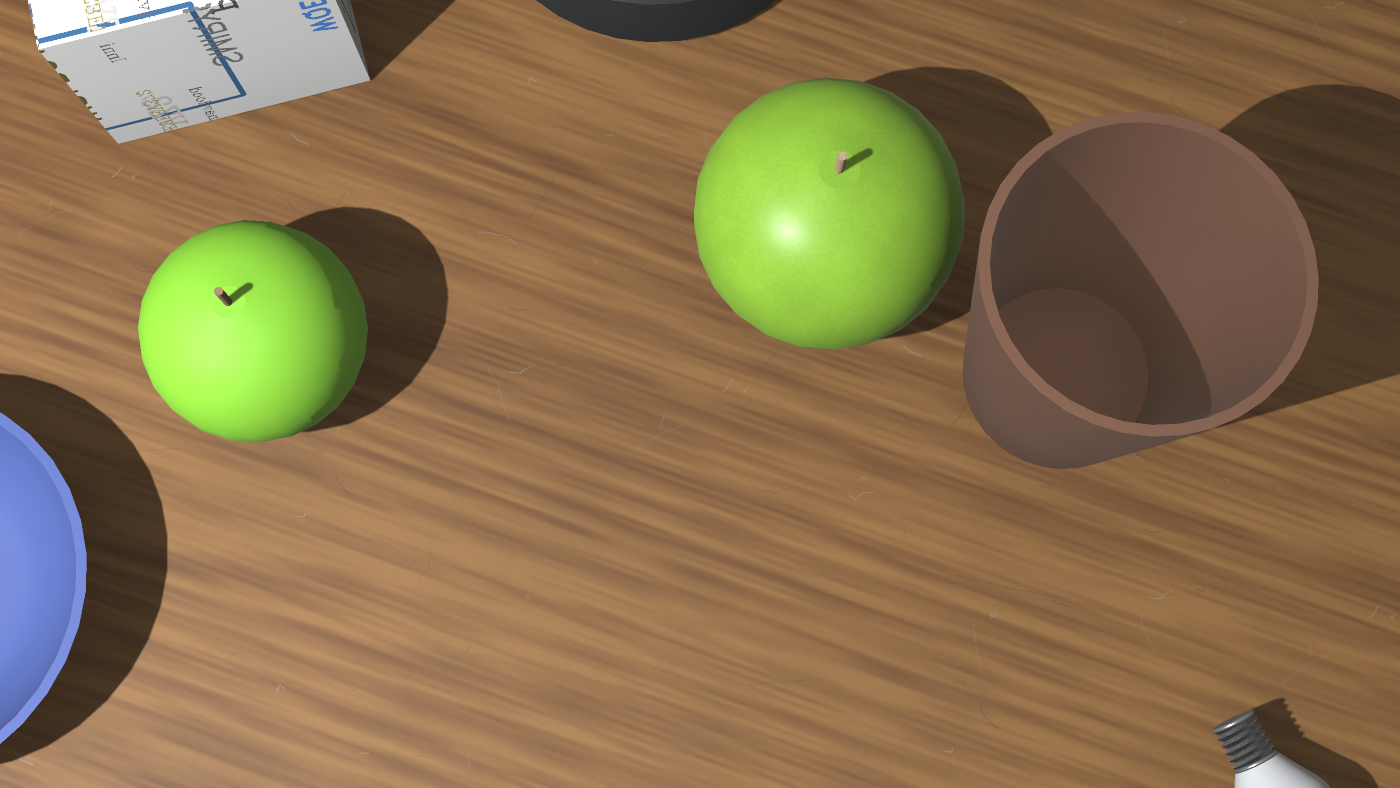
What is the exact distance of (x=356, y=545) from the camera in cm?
52.5

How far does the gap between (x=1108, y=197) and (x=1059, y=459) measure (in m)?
0.08

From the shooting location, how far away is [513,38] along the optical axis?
0.57m

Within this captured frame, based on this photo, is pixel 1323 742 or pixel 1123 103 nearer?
pixel 1323 742

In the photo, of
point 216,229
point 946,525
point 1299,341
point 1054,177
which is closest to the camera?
point 1299,341

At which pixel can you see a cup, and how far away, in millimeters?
(1133, 290), 525 millimeters

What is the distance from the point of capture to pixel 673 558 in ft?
1.72

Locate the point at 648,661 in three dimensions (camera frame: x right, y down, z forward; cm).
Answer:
(-1.6, 8.2, 51.7)

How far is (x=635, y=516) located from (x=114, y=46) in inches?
8.22

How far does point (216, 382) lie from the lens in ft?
1.58

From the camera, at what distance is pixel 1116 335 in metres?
0.54

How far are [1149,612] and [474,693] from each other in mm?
209

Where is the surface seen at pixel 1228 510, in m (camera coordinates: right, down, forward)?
(0.165, 0.036, 0.530)

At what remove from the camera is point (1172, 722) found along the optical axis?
1.686 feet

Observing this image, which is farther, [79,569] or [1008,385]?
[79,569]

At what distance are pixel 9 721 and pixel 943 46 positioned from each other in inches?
14.10

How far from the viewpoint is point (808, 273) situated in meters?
0.48

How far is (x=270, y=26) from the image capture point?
0.51 m
